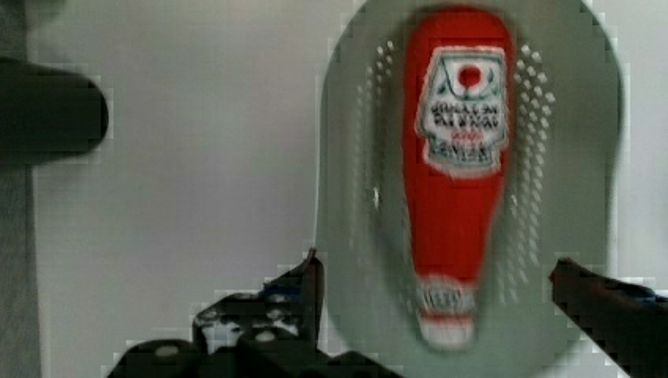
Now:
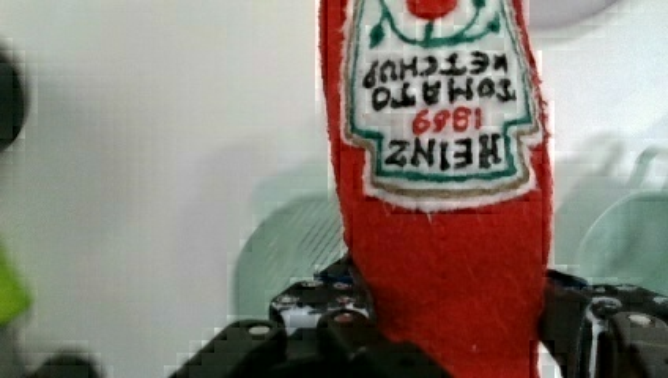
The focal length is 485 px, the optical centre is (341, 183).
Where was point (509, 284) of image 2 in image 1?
moved
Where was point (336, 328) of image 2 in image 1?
on the gripper
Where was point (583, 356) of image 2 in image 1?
on the gripper
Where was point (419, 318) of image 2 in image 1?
moved
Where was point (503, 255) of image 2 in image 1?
moved
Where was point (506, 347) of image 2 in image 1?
moved
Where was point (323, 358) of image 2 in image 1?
on the gripper
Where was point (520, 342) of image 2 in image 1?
moved
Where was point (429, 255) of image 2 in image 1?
moved
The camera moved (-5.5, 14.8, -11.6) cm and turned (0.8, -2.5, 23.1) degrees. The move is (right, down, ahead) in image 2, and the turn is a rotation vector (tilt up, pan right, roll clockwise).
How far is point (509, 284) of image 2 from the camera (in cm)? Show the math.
Match in image 1: it moved, so can't triangulate
Depth: about 13.2 cm
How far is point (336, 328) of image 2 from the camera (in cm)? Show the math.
Match in image 1: it moves with the camera, so can't triangulate
Depth: about 10.5 cm
